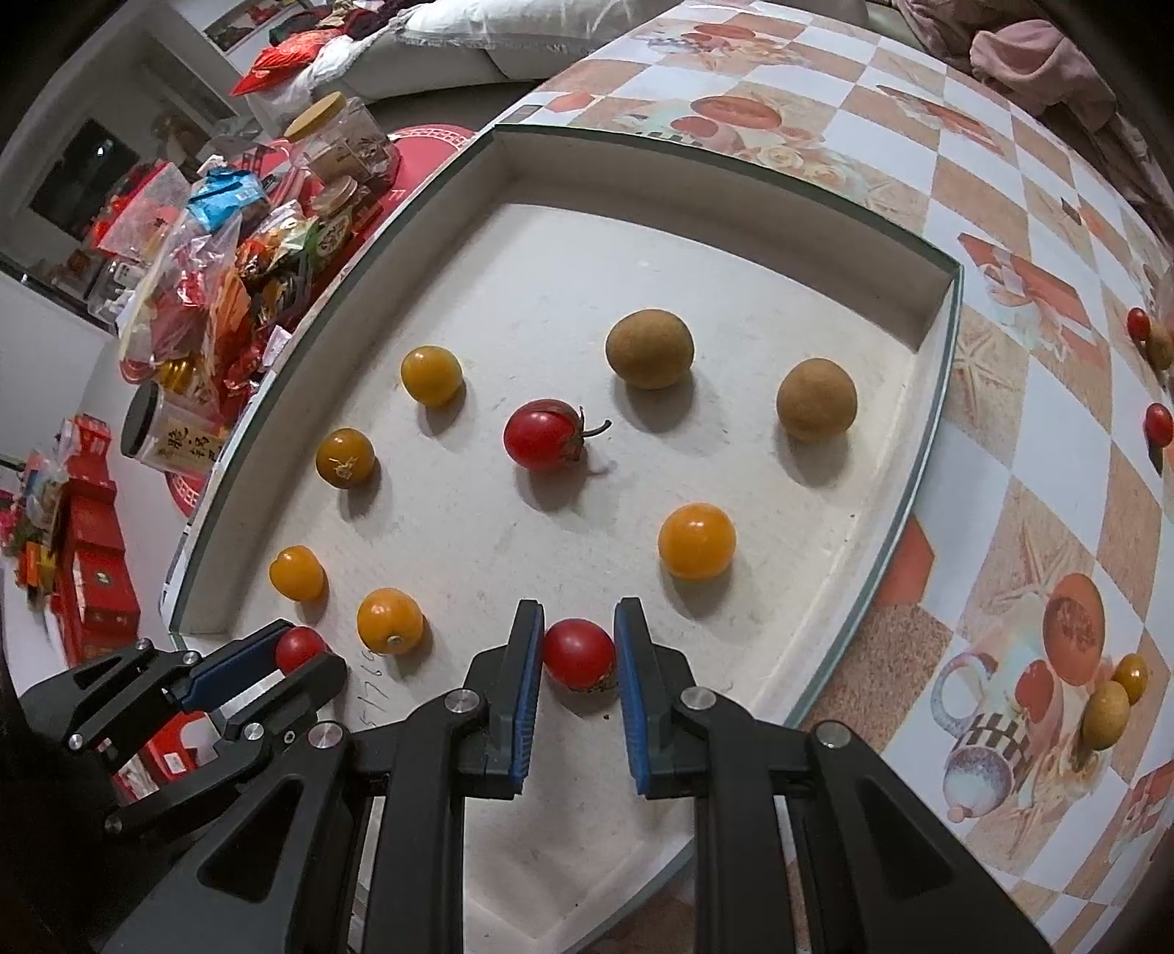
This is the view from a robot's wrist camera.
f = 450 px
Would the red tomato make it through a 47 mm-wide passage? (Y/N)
Y.
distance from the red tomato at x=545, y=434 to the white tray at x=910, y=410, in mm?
About 116 mm, straight-line.
